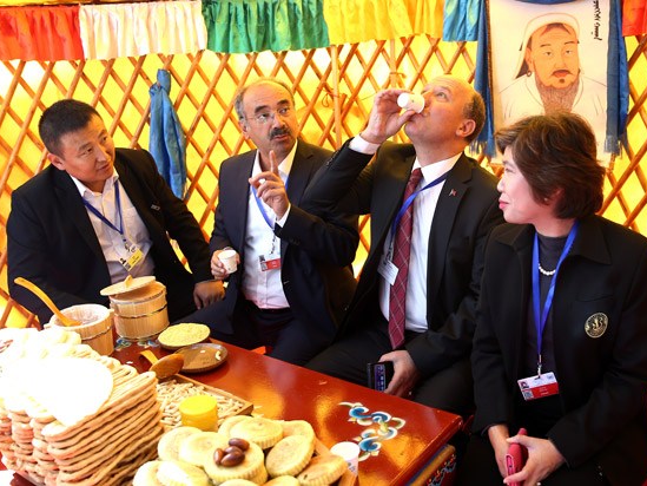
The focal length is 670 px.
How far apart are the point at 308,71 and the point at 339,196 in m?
1.91

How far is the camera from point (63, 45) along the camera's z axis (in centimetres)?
290

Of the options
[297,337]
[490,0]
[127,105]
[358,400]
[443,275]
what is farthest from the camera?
[127,105]

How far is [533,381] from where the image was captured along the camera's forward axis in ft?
4.98

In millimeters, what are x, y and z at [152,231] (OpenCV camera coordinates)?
(-619, -41, 2437)

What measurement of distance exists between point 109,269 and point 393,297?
3.51 ft

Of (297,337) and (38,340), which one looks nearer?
(38,340)

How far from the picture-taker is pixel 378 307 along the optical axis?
2087mm

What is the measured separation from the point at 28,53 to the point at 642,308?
2610mm

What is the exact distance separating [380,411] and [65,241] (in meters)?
1.44

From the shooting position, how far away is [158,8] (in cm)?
294

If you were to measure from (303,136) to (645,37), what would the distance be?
180 cm

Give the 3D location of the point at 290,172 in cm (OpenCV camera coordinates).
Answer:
(-11, -24, 229)

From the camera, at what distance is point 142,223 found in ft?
8.04

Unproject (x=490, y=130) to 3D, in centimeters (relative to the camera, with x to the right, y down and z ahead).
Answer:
(75, -50, 298)

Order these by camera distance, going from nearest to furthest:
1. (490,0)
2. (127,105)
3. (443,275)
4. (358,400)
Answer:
1. (358,400)
2. (443,275)
3. (490,0)
4. (127,105)

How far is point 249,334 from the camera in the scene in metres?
2.36

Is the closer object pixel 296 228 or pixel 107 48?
pixel 296 228

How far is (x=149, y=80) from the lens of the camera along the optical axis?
3.27 meters

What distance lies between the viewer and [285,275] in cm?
222

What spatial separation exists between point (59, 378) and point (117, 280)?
133 centimetres

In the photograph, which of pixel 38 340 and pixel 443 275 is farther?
pixel 443 275

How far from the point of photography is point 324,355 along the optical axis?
6.68 feet
